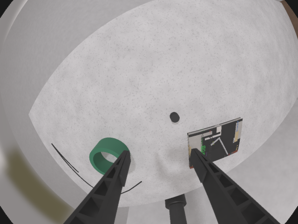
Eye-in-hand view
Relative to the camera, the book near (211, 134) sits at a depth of 23.8 cm.
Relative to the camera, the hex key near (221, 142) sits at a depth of 24.0 cm.
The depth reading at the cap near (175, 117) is 22.3 cm.
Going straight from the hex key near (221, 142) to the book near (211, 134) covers 4.5 cm.
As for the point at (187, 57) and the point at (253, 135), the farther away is the point at (253, 135).
